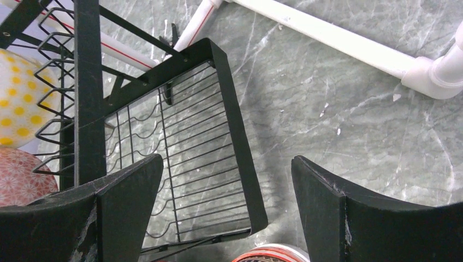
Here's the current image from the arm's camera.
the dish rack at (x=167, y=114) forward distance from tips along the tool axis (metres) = 0.237
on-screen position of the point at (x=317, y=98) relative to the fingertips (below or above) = above
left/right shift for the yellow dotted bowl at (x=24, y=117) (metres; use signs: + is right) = -0.200
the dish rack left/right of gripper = left
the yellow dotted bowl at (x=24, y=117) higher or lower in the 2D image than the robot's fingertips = higher
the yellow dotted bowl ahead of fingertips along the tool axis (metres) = 0.074
